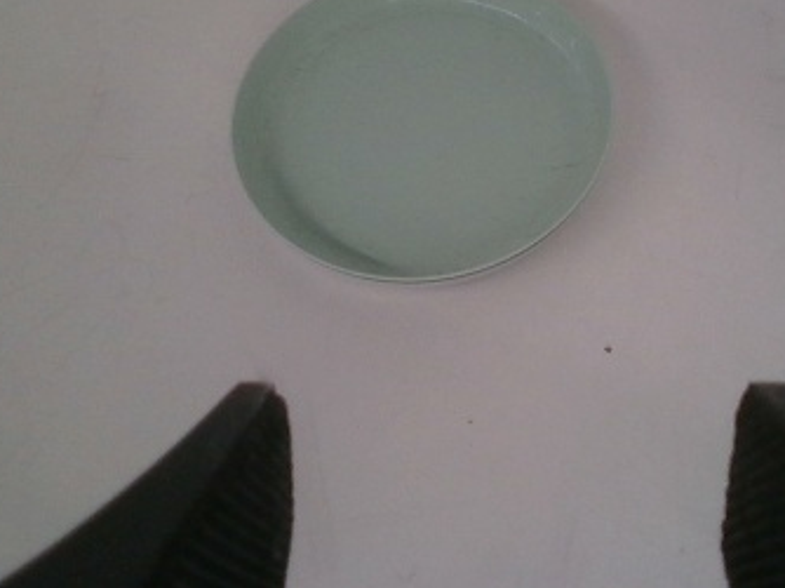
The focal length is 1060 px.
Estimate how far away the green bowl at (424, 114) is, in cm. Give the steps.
Real span ≈ 18.4 cm
Edge pixels: (233, 123), (609, 123)
Span in pixels = 609 − 233 = 376 px
Distance from the camera = focal length × real span / span in pixels = 1060 × 18.4 / 376 = 51.9 cm
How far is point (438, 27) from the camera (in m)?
0.56
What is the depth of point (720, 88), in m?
0.53
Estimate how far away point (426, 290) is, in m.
0.49
